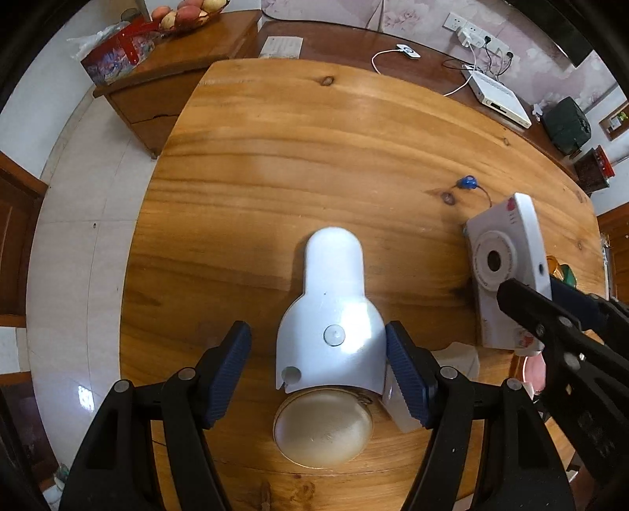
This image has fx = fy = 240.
Question: quick q: the round beige disc at (323, 429) under 20cm from the cam?
Answer: Yes

Question: How much distance lies between the glossy wooden table at (315, 138) and the round beige disc at (323, 429), point to point?
Answer: 17.6cm

Question: depth of the glossy wooden table at (315, 138)
Answer: 15.0cm

Question: Estimate how far point (254, 174) lies from point (319, 289) in the physical scene.
Answer: 8.3cm

